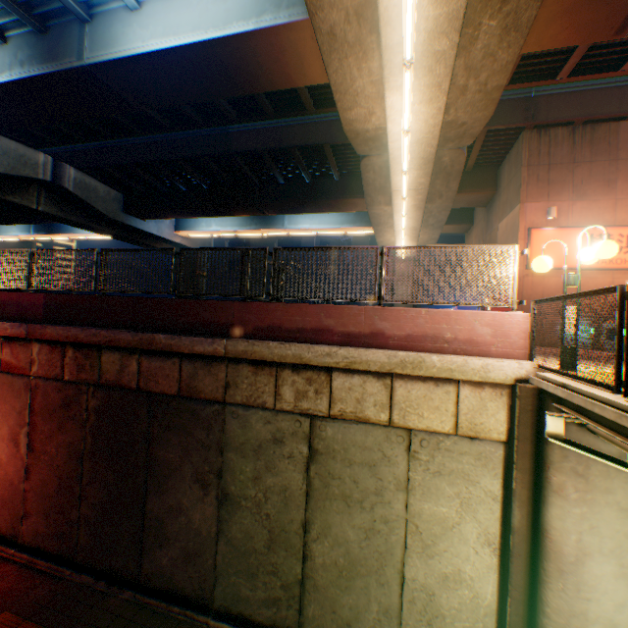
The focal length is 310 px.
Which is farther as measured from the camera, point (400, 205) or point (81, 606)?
point (400, 205)

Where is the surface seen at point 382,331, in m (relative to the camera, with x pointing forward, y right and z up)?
(6.41, 1.39, -0.35)

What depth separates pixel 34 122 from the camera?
1222cm

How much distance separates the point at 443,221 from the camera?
18.6 m

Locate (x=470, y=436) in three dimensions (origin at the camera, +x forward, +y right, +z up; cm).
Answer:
(579, 289, -225)

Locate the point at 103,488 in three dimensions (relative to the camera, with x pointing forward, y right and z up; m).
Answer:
(7.96, -5.33, -4.41)

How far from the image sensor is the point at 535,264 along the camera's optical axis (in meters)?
5.10

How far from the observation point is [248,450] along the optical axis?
6941 mm

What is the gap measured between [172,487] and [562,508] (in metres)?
7.71

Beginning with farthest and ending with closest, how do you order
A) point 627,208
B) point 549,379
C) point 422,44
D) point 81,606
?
point 627,208 → point 81,606 → point 422,44 → point 549,379

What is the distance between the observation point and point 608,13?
271 inches

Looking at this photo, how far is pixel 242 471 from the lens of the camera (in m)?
6.97

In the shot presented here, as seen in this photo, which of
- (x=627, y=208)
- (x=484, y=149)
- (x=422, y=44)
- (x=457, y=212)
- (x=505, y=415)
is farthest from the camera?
(x=457, y=212)

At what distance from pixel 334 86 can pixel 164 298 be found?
7.12 meters

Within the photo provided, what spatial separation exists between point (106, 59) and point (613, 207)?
1800 centimetres

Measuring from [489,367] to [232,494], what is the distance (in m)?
6.00

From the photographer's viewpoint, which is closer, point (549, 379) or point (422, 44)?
point (549, 379)

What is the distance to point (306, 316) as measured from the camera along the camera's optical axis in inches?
270

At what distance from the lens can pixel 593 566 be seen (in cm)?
455

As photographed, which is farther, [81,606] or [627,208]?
[627,208]

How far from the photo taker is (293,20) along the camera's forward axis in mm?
7484

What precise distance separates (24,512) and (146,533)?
412cm

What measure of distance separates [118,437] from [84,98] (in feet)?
36.6
